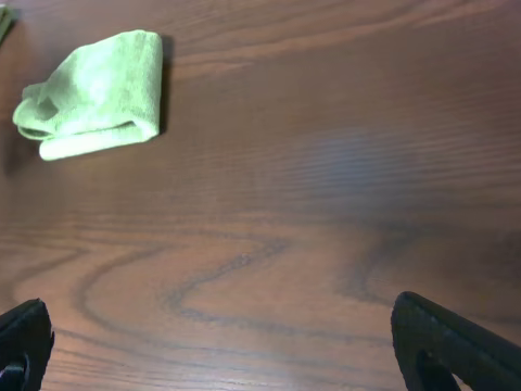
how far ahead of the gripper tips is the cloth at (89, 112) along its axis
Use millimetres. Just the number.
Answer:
275
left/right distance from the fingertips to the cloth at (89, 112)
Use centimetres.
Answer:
12.3 left
